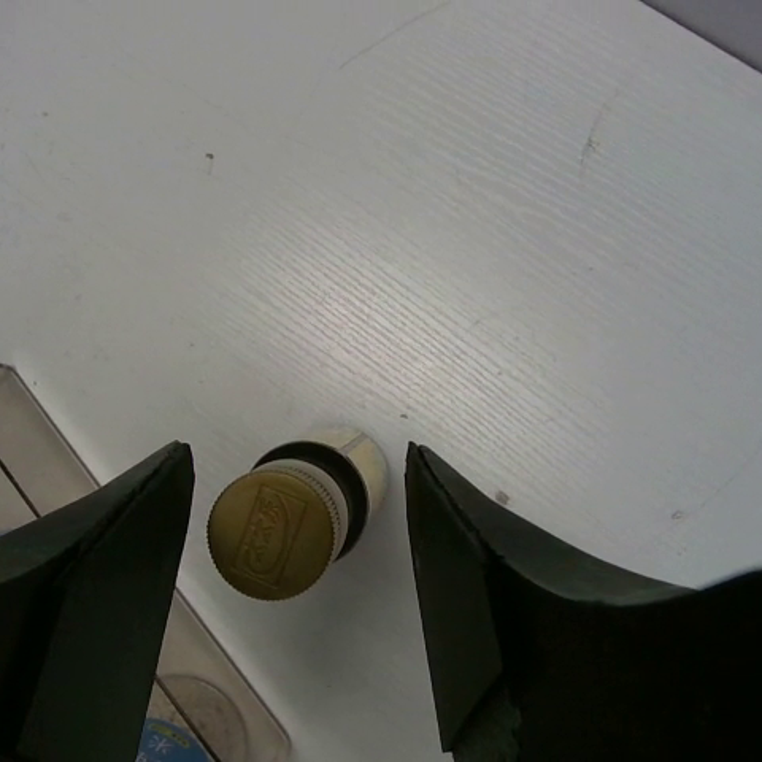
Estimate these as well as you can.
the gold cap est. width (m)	0.027
